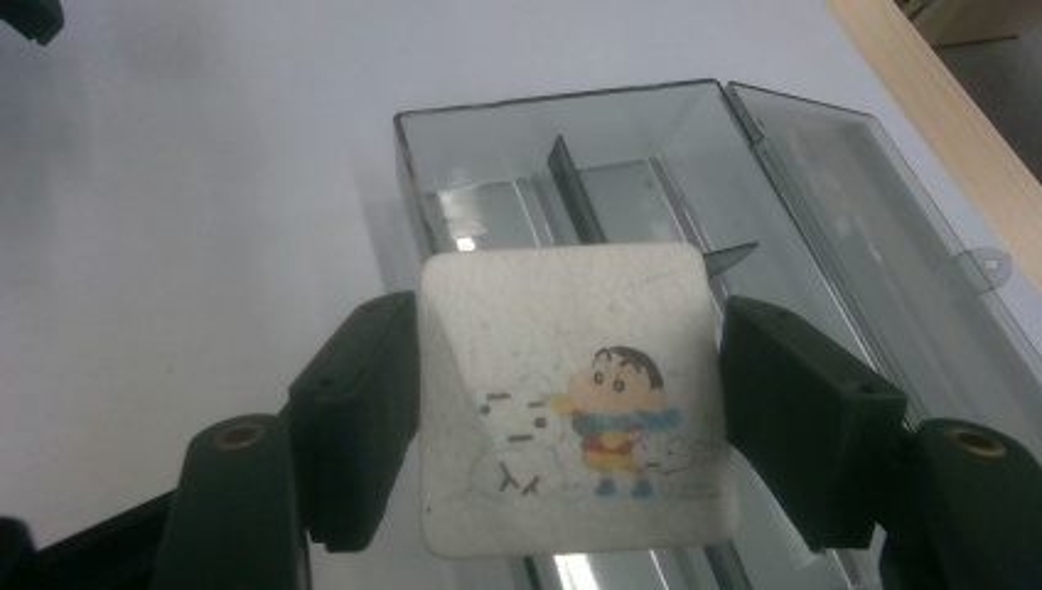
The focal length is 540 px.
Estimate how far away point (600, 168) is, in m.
0.226
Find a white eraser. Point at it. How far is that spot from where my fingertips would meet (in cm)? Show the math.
Where the fingertips would meet: pixel (562, 326), depth ≈ 11.2 cm
White eraser: pixel (576, 451), depth ≈ 8.4 cm
Ahead = object depth − fingertip depth = 8.4 − 11.2 = -2.8 cm
Right of the fingertips ≈ 0.0 cm
Down from the fingertips ≈ 1.8 cm
Straight-line distance = √(ahead² + right² + down²) = √((-2.8)² + 0.0² + 1.8²) = 3.3 cm
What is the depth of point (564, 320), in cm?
8.9
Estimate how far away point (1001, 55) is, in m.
1.257
